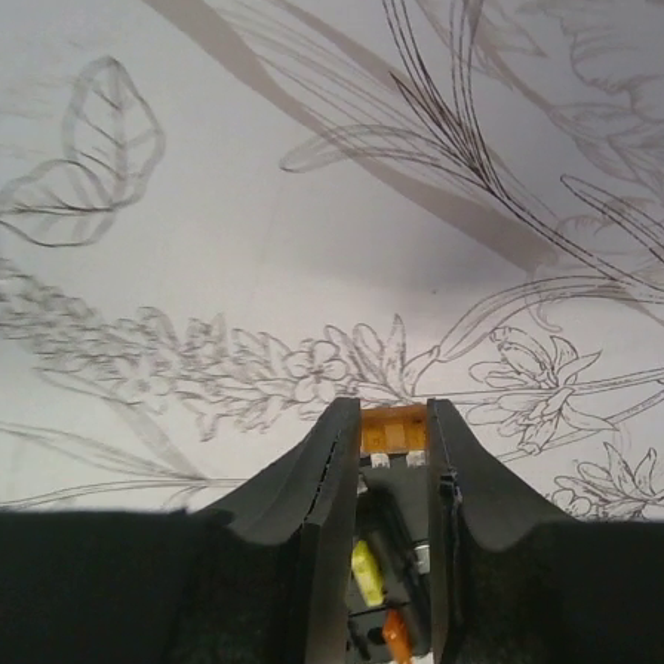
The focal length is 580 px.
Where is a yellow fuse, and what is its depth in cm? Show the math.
Pixel: (366, 569)
Edge pixels: (356, 545), (379, 603)
Apparent size = sqrt((379 - 356)**2 + (603 - 545)**2) = 62 px
True size ~ 2.0 cm
Distance from the camera = focal length * true size / apparent size = 580 * 2.0 / 62 = 18.7 cm
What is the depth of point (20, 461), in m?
0.214
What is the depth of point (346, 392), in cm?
19.6
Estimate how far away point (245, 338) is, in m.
0.192
